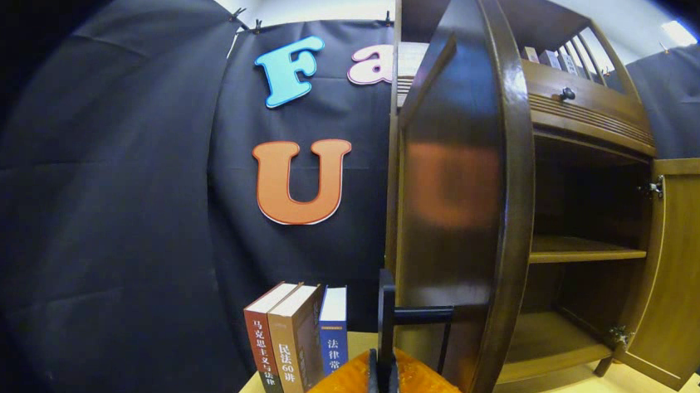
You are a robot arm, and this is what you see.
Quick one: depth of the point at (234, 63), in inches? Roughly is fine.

34 in

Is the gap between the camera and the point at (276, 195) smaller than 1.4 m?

yes

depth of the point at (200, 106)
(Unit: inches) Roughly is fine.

29 in

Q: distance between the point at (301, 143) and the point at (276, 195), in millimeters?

201 mm

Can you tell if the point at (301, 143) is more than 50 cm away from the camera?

yes

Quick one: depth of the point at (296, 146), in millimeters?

833 mm

